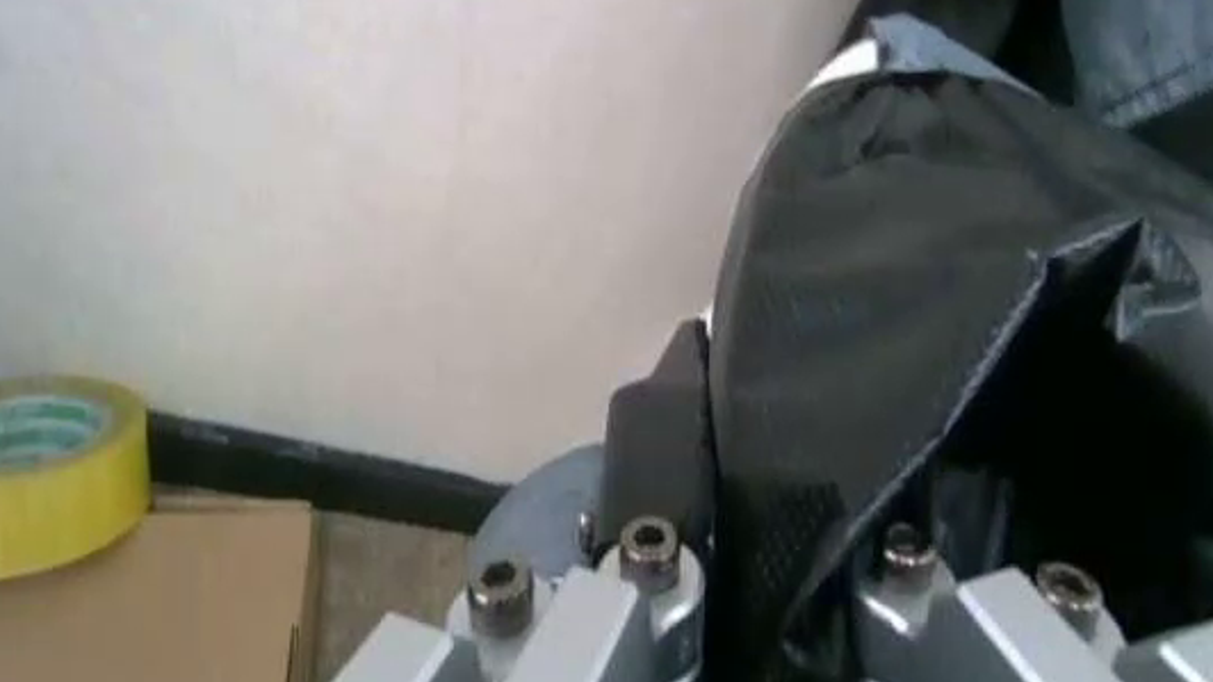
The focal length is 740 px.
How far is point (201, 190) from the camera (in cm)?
41.1
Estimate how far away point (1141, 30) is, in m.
0.270
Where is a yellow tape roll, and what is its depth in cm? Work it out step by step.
Pixel: (46, 475)
Opposite edges: (46, 379), (46, 569)
Span in pixels = 569 - 379 = 190 px
Actual span: about 11.1 cm
Depth = focal length * actual span / span in pixels = 740 * 11.1 / 190 = 43.2 cm
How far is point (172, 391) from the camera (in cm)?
49.3
